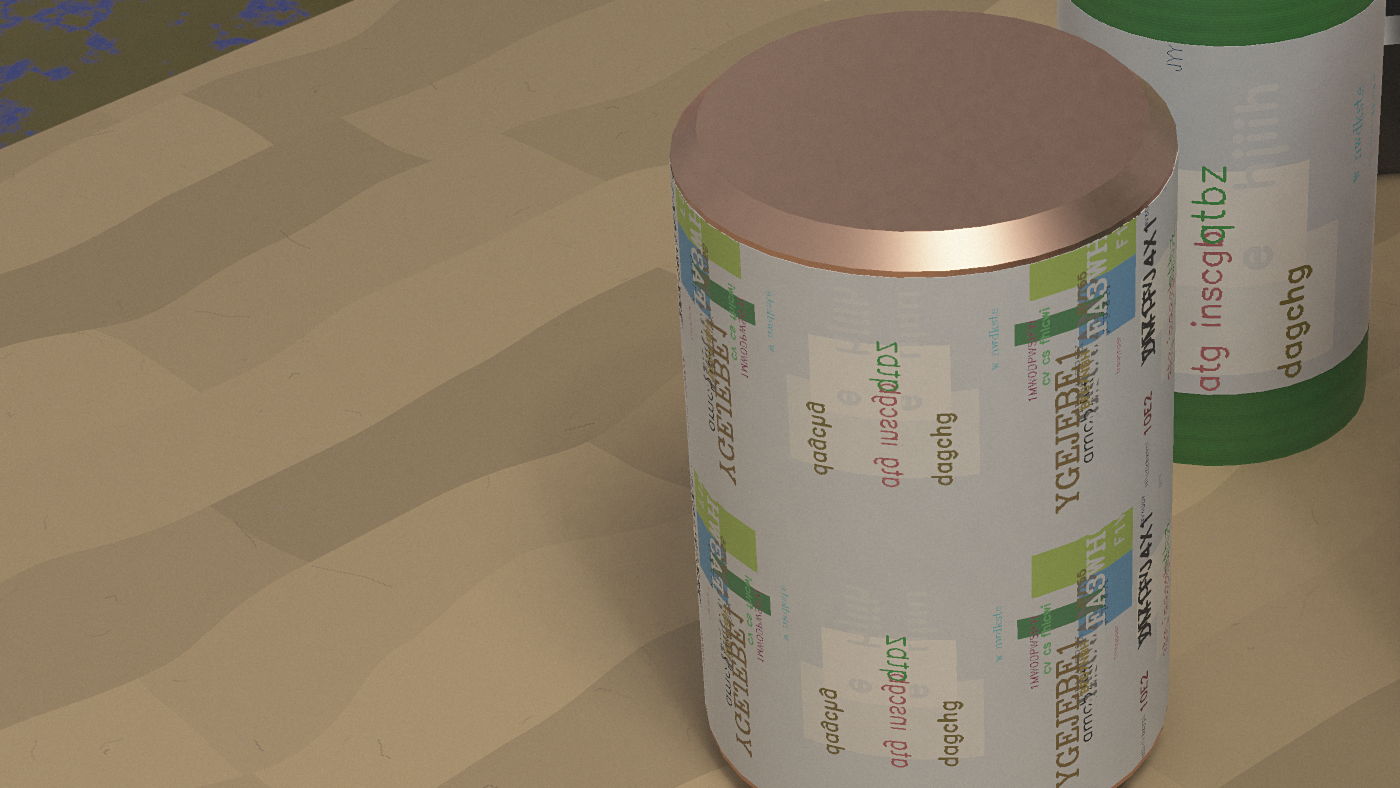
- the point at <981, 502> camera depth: 545 mm
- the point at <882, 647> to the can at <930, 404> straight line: 44 mm
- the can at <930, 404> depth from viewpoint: 535 mm
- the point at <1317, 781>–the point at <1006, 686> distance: 61 mm
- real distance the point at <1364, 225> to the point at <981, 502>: 141 mm
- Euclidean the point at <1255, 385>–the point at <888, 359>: 144 mm
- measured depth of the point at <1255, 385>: 657 mm
